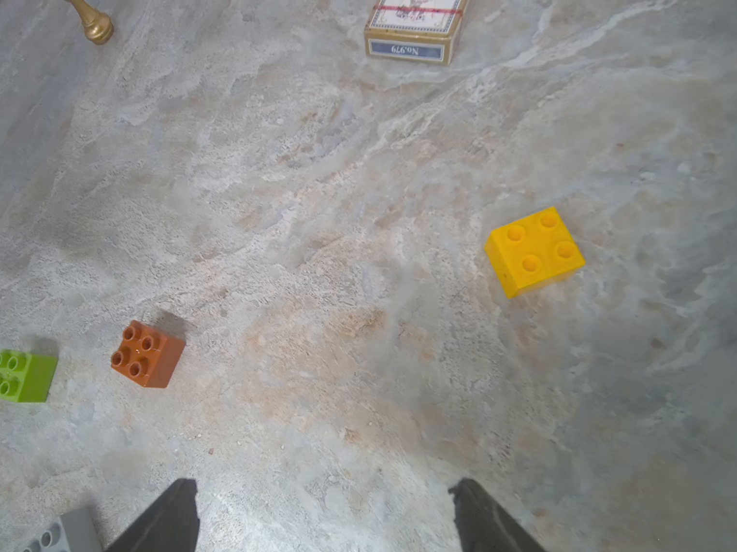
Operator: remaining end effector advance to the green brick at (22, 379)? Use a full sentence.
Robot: Measured along the approach axis, the fingertips are short of the green brick at (22, 379) by 12.3 cm.
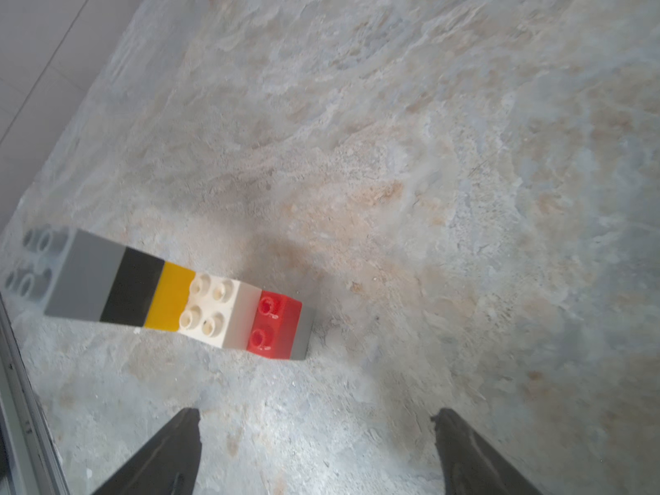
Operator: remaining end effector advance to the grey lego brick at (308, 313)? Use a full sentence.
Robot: Measured along the approach axis, the fingertips are short of the grey lego brick at (308, 313) by 8.0 cm.
